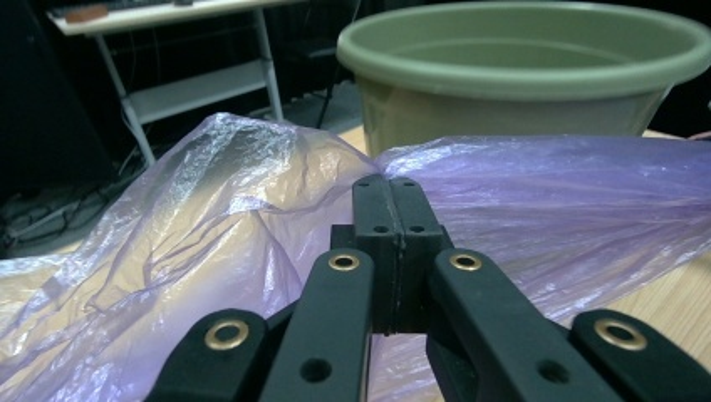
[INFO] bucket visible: Yep.
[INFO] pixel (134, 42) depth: 1.72 m.
